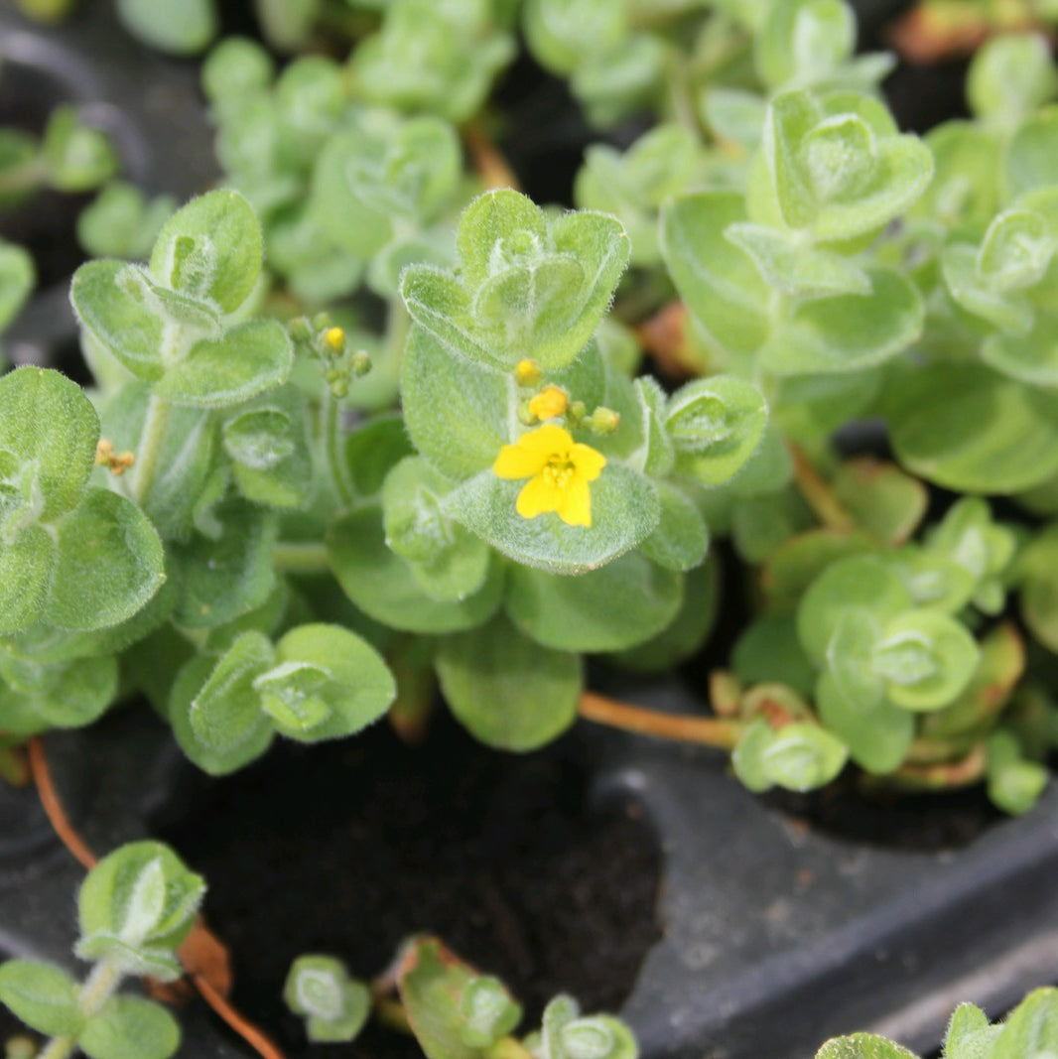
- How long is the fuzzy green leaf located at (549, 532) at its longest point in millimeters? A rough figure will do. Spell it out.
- eighteen millimetres
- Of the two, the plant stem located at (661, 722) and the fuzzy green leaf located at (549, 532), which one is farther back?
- the plant stem
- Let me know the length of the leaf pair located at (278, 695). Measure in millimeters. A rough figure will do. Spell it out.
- twenty-one millimetres
